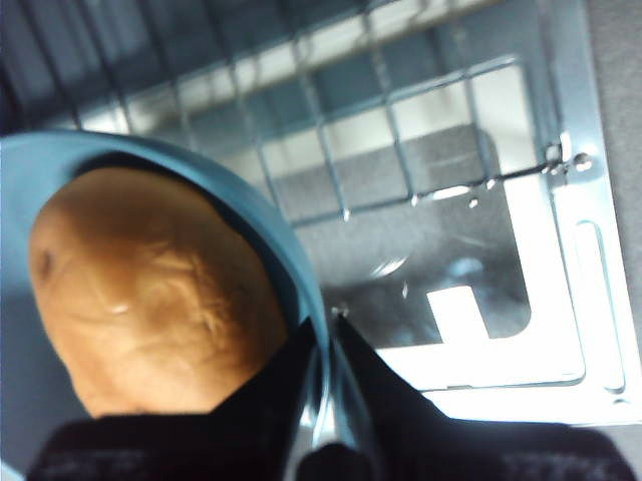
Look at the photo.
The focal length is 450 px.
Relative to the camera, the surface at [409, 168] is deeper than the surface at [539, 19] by 1.4 inches.
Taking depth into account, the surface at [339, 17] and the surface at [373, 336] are 6.5 inches apart.
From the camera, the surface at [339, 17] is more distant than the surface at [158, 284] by 3.3 inches.
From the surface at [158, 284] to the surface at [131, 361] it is 0.9 inches.
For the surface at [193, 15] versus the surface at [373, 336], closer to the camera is the surface at [193, 15].
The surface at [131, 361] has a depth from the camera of 4.7 inches.
